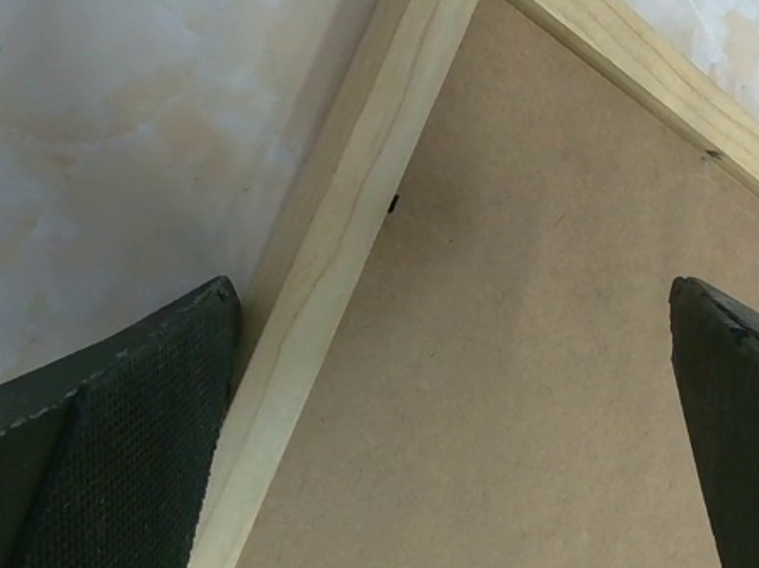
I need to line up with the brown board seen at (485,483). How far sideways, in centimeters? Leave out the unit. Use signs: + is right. 0.8
